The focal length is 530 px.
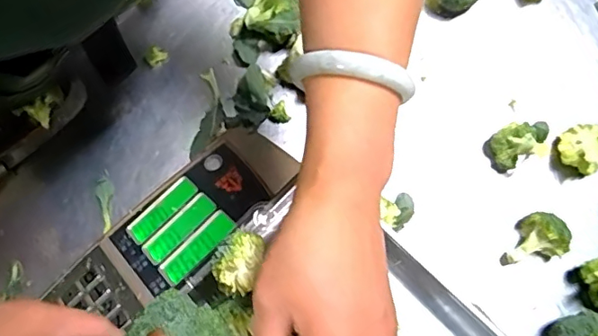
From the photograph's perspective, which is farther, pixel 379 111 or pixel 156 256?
pixel 156 256

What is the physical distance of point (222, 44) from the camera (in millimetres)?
551

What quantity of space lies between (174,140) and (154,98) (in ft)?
0.168

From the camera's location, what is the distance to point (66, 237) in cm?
49.0

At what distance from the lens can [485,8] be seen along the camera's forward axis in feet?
1.984

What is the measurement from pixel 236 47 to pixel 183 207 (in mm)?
185

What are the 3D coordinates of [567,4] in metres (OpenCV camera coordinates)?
(0.282, -0.174, 0.598)

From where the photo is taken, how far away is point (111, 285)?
0.436 meters

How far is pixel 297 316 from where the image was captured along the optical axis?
270 millimetres

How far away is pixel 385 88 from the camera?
28.8 centimetres

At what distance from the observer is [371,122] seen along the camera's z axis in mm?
290

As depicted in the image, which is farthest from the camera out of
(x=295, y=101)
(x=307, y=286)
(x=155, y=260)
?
(x=295, y=101)

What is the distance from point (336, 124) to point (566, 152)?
0.337 metres

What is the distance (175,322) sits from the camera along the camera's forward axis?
309mm

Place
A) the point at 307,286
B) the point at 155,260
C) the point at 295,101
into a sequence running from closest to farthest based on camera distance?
1. the point at 307,286
2. the point at 155,260
3. the point at 295,101

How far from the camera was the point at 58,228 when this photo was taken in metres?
0.493

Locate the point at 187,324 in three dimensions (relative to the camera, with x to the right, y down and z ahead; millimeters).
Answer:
(-67, 93, 309)

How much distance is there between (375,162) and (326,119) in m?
0.037

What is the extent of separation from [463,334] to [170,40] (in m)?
0.392

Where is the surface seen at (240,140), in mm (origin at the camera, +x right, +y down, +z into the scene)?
(-57, -25, 490)

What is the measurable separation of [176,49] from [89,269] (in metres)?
0.240

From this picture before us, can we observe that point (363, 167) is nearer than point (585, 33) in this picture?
Yes

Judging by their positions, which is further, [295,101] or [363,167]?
[295,101]
